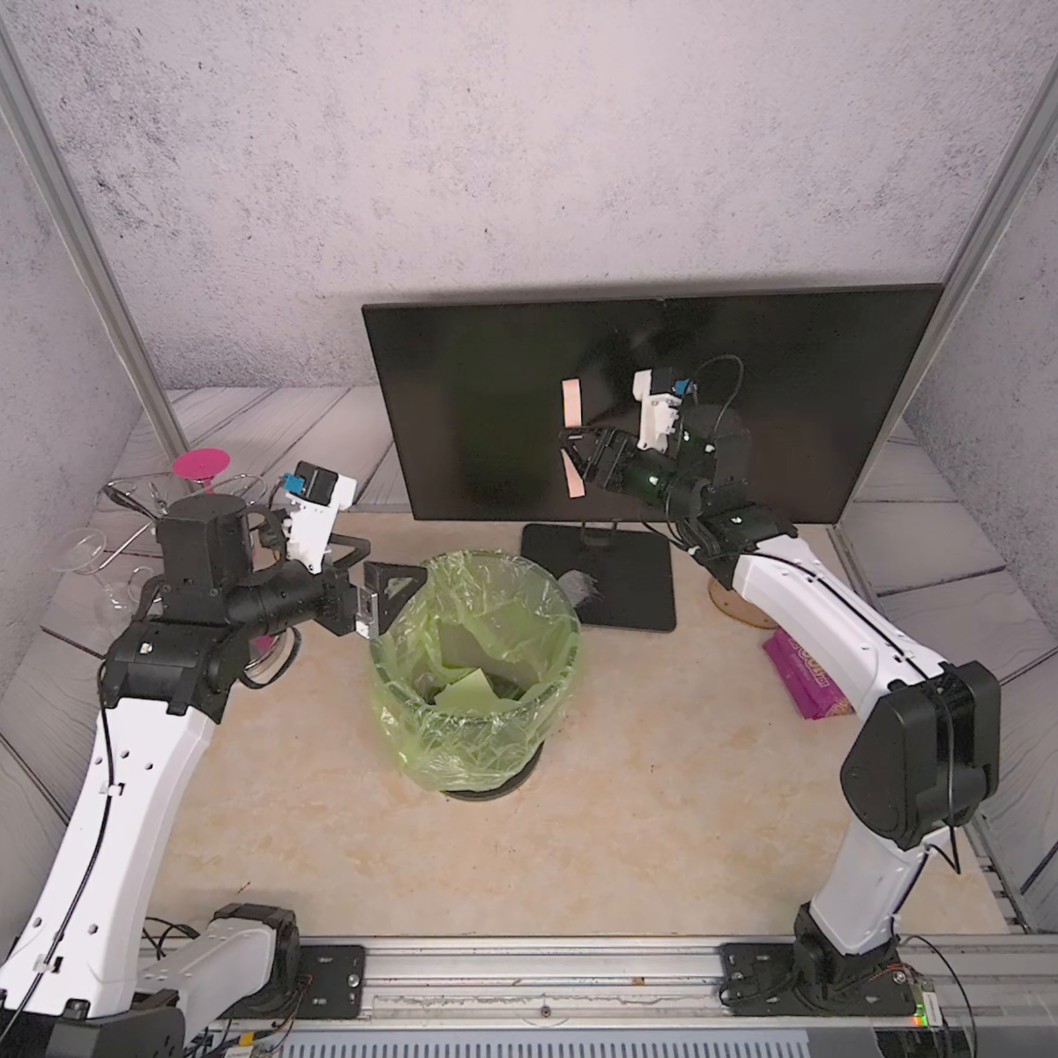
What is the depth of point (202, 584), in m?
0.498
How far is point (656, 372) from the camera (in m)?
0.730
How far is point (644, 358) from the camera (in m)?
0.797
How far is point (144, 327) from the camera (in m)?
0.994
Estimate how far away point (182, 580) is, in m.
0.499
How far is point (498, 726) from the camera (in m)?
0.665
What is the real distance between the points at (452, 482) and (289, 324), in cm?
37.5
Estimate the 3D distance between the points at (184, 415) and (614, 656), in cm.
81.0
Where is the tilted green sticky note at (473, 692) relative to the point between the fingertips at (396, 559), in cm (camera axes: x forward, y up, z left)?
23.5, -18.3, -7.3
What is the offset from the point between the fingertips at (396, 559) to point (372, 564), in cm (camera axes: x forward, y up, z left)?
-9.6, -0.4, 0.8
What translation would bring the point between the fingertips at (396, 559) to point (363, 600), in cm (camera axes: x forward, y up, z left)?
-8.9, -3.6, 1.7
